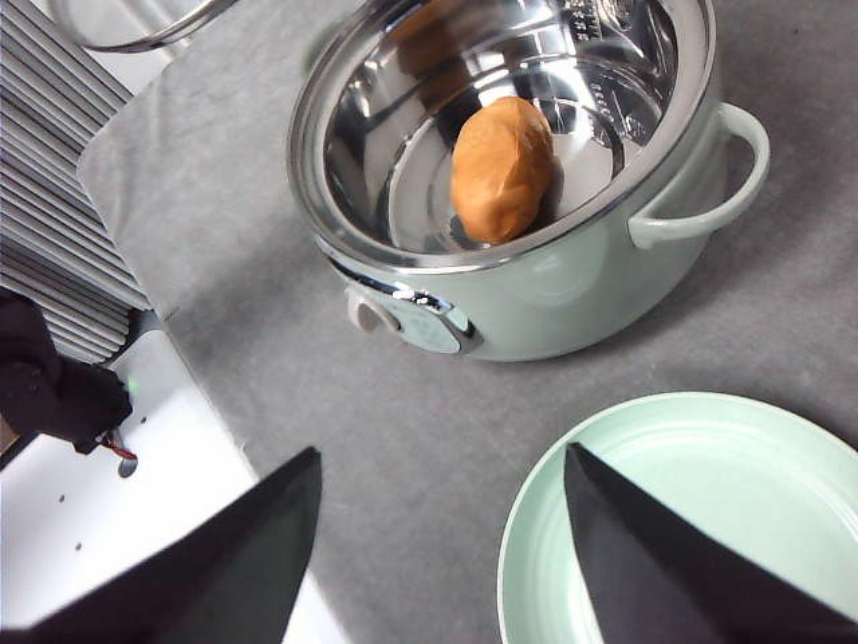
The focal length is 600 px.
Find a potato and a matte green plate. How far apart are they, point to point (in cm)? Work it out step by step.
Potato: at (504, 150), depth ~ 34.5 cm
Matte green plate: at (752, 472), depth ~ 31.6 cm
Offset across the image ~ 21.5 cm
Depth offset = 34.5 - 31.6 = 2.9 cm
Distance = sqrt(offset across the image**2 + depth offset**2) = sqrt(21.5**2 + 2.9**2) = 21.7 cm
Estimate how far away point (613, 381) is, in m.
0.370
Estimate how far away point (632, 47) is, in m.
0.351
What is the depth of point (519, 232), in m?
0.368
